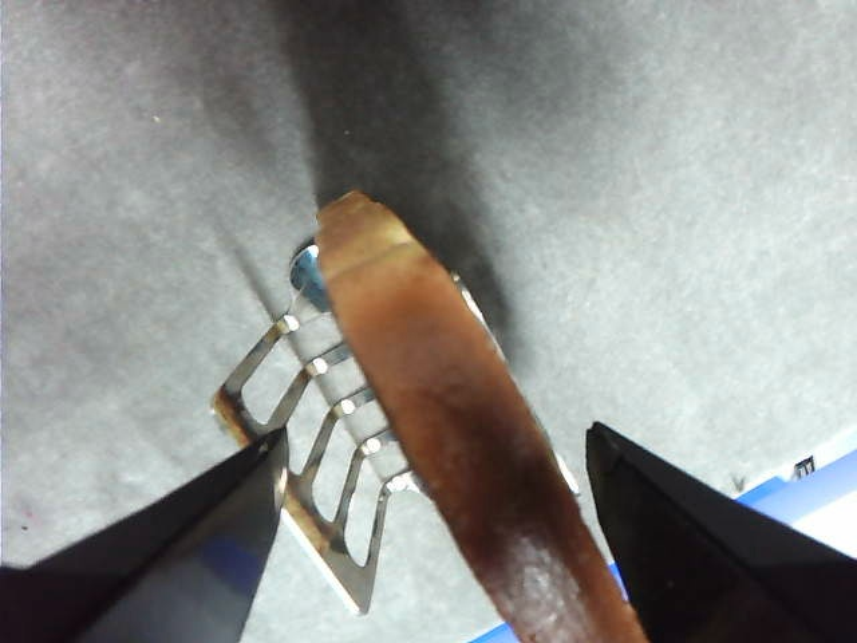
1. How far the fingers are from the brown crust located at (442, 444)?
0.017 meters
